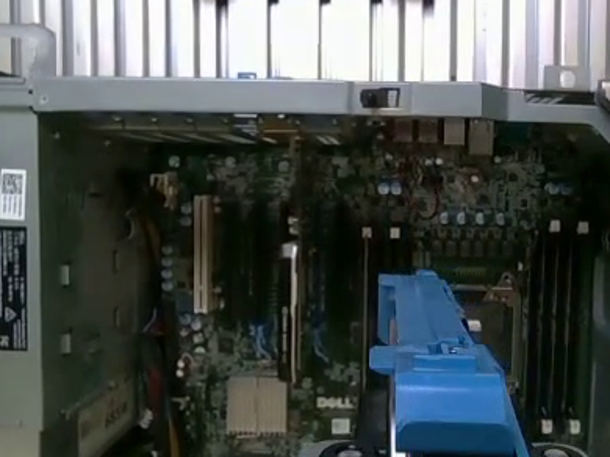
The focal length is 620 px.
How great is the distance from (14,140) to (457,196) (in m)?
0.283

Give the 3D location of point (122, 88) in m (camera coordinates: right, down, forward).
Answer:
(-0.089, -0.069, 0.317)

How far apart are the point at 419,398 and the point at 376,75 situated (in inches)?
15.54

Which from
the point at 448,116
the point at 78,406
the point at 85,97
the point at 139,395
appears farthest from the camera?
the point at 139,395

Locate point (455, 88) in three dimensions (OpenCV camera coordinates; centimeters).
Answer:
(7.4, -6.9, 29.7)

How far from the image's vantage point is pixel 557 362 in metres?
0.443

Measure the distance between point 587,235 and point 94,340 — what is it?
343mm

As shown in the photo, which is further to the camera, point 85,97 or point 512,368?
point 512,368

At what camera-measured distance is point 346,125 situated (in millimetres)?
362

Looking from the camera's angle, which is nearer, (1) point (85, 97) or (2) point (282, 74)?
(1) point (85, 97)

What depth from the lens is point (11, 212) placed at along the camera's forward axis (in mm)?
333

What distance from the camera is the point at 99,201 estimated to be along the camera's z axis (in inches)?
15.60

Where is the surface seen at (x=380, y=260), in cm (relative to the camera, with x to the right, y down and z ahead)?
(5.6, 2.3, 45.2)

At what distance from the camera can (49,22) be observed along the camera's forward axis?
502 millimetres

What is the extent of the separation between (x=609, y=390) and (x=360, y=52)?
307mm

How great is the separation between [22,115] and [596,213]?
1.217 feet

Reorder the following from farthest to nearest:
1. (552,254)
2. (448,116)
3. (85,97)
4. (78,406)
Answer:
(552,254) → (78,406) → (85,97) → (448,116)

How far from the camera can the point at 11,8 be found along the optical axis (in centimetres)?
50.6

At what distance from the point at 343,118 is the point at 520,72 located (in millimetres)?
208

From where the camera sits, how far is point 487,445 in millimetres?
102

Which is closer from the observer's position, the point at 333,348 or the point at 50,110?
the point at 50,110

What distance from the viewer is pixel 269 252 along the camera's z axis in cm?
46.8

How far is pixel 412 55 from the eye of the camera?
1.540 ft
